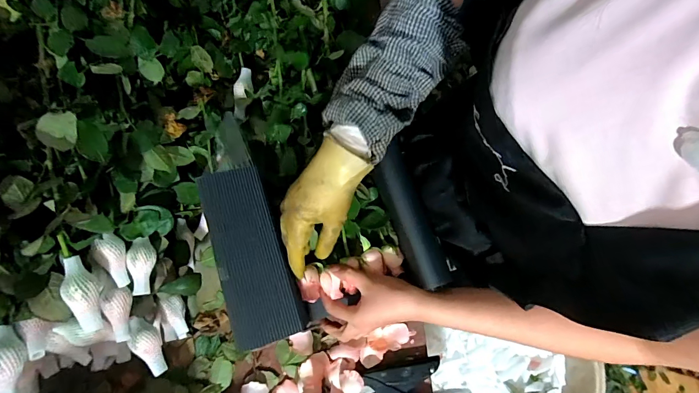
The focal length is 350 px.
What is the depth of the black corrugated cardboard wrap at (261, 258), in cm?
43.1
